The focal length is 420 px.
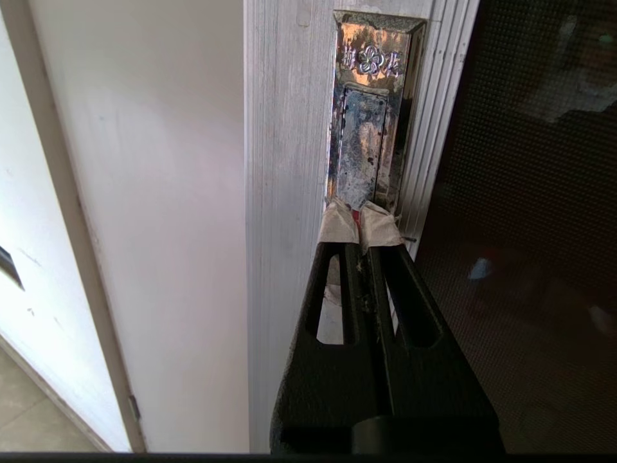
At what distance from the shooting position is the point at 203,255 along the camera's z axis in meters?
0.576

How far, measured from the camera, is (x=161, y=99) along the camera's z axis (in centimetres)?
49.6

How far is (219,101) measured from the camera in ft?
1.443

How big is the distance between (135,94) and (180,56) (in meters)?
0.109

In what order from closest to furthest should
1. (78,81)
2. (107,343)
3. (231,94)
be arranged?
(231,94) → (78,81) → (107,343)

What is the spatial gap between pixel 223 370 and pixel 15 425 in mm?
1348

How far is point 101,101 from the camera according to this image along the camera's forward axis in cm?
57.0

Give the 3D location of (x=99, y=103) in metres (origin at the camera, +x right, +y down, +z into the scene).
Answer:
(-0.287, -0.176, 0.575)

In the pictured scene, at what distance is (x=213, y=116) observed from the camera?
17.89 inches

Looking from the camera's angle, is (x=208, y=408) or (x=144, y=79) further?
(x=208, y=408)

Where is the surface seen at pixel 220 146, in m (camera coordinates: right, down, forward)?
(-0.098, -0.096, 0.468)

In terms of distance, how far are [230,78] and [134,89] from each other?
0.563 feet

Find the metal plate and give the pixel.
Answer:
[368,116]

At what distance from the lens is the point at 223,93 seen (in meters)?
0.433

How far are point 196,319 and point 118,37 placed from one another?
1.326ft

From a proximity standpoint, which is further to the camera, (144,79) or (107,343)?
(107,343)

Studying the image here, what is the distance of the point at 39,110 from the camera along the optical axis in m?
0.660

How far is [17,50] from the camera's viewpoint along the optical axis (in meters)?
0.617
